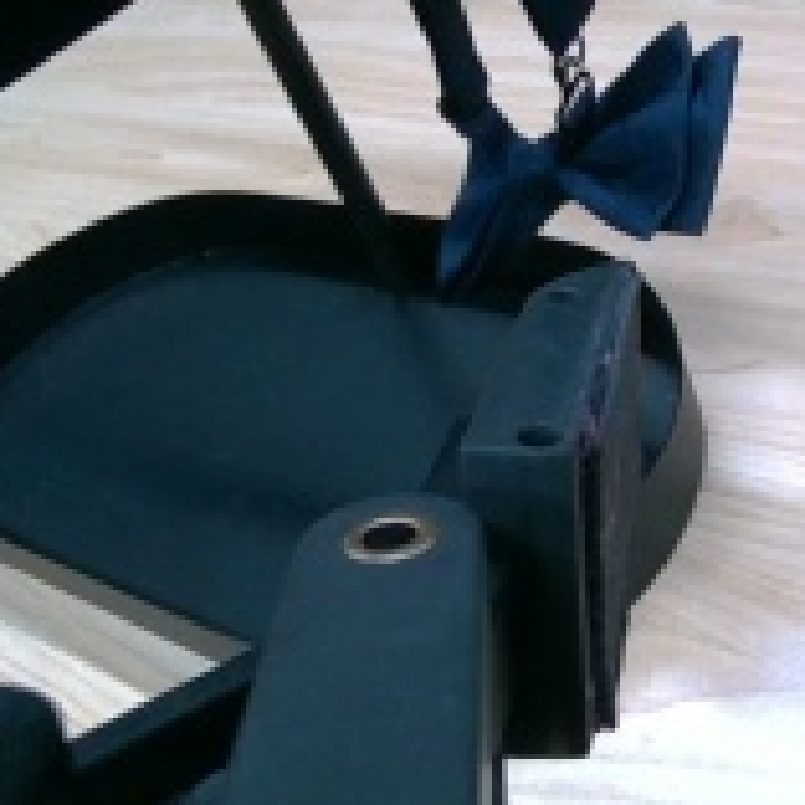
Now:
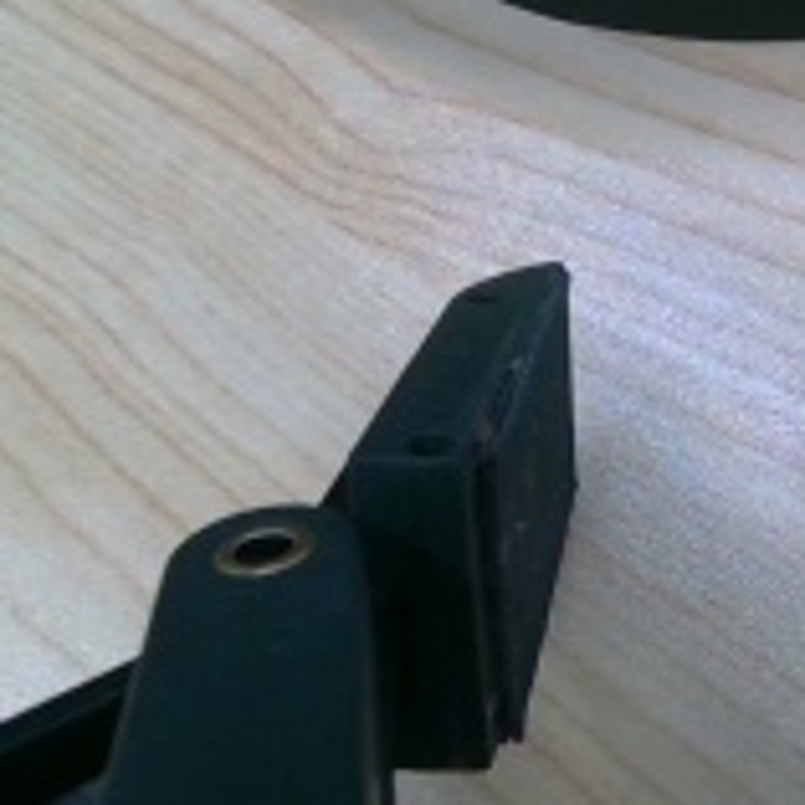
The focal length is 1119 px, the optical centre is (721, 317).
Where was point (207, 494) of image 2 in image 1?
out of view
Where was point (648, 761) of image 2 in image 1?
out of view
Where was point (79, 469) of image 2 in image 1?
out of view
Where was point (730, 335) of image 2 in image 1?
out of view
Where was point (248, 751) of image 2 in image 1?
on the gripper
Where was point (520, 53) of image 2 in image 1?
hidden
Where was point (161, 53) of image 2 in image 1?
hidden
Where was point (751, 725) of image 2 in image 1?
out of view
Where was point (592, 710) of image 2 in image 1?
out of view
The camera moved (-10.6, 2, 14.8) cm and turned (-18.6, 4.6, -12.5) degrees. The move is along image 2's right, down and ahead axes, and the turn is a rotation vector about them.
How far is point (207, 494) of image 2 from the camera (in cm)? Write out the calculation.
Same point in image 1: out of view, so can't triangulate
Depth by eye ≈ 10.9 cm
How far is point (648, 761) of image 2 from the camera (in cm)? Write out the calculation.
Same point in image 1: out of view, so can't triangulate
Depth by eye ≈ 9.6 cm
